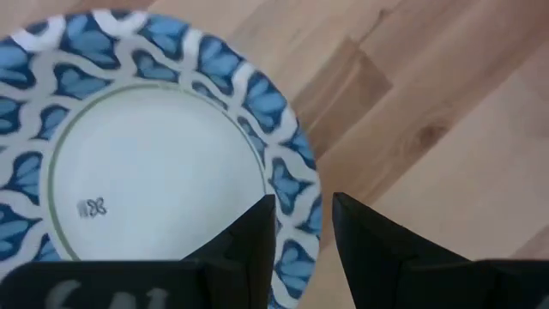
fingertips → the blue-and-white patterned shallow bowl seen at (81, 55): 12.1 centimeters
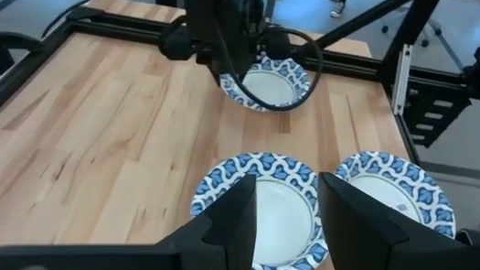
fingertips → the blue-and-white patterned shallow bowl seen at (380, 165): 43.3 centimeters
